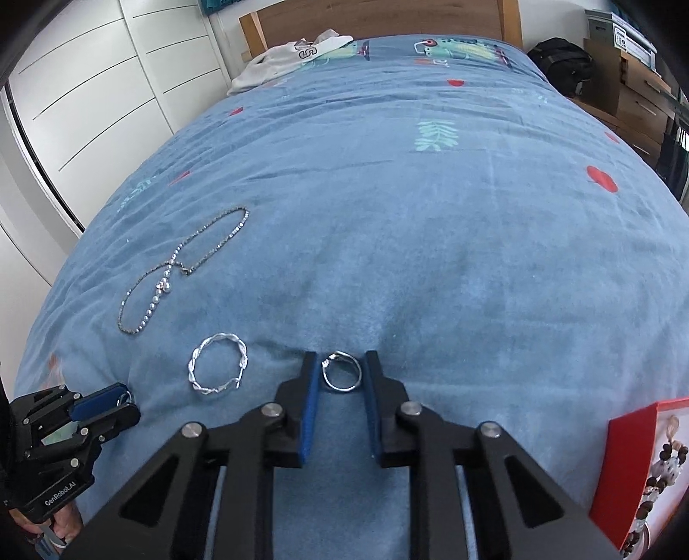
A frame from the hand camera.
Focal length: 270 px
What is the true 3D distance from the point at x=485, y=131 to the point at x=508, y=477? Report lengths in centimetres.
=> 32.2 cm
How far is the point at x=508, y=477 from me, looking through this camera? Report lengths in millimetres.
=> 41 mm
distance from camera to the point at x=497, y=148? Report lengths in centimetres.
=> 20.5 cm
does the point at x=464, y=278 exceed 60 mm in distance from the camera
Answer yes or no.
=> yes
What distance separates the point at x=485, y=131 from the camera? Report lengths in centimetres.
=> 23.1 cm
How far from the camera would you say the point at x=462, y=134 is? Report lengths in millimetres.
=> 230 mm
